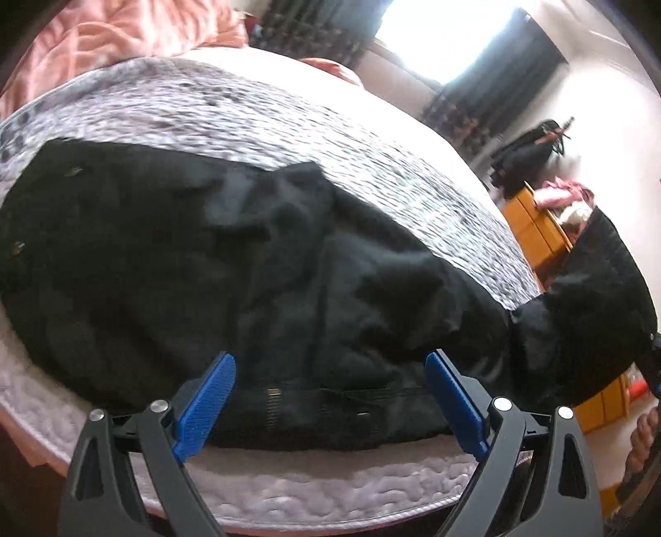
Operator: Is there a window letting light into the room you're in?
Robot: Yes, a bright window is visible at the top of the view.
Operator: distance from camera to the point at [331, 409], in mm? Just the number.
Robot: 167
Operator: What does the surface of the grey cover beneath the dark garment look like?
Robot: Mottled grey and white, with a streaky, fluffy look
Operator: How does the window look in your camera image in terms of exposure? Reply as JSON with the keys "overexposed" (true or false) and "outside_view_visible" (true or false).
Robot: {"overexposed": true, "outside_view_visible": false}
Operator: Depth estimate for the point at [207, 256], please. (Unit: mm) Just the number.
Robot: 175
